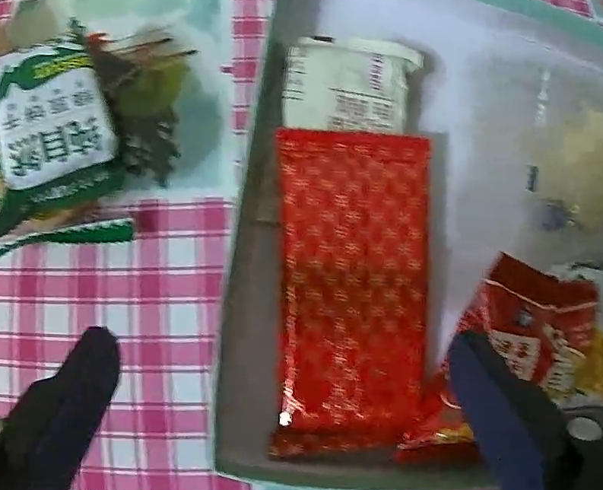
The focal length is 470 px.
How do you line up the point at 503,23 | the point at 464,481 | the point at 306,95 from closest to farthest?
the point at 464,481, the point at 306,95, the point at 503,23

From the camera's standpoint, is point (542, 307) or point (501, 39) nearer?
point (542, 307)

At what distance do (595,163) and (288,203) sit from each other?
0.433ft

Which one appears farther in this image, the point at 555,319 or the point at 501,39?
the point at 501,39

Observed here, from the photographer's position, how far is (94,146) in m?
0.138

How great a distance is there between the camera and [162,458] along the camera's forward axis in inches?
6.24

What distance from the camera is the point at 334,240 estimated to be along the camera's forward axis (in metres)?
0.166

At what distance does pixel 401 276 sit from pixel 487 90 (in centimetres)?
11.6

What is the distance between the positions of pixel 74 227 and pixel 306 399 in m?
0.107

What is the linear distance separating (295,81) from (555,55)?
16.6 centimetres

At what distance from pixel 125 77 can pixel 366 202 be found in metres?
0.123

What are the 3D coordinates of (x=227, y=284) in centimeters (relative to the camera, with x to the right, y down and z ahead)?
(-2.4, 1.3, 14.9)

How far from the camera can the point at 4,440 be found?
0.065 meters

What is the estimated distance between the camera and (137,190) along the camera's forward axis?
0.181 meters

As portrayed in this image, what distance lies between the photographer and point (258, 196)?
0.174m

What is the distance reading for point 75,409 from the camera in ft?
0.263

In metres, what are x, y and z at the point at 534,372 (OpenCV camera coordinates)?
(0.077, 0.043, 0.137)

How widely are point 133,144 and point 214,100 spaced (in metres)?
0.041

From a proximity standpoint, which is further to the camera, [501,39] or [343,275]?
[501,39]

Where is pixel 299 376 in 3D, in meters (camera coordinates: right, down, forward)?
(-0.001, 0.046, 0.159)

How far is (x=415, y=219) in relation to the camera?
0.557ft

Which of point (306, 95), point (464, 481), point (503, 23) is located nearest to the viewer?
point (464, 481)

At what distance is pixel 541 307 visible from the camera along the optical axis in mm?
148
